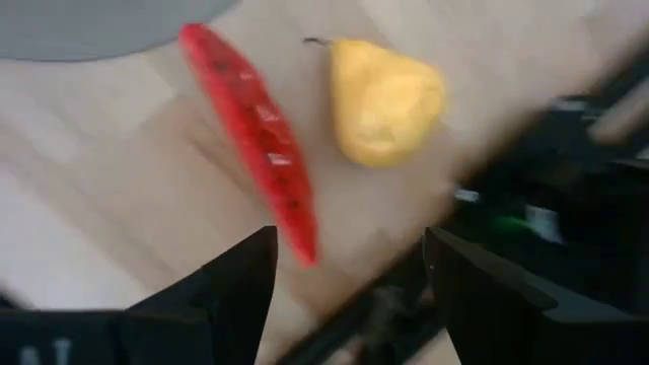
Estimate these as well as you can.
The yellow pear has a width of 6.6 centimetres.
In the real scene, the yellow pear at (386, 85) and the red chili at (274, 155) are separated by 7.6 centimetres, point to point.
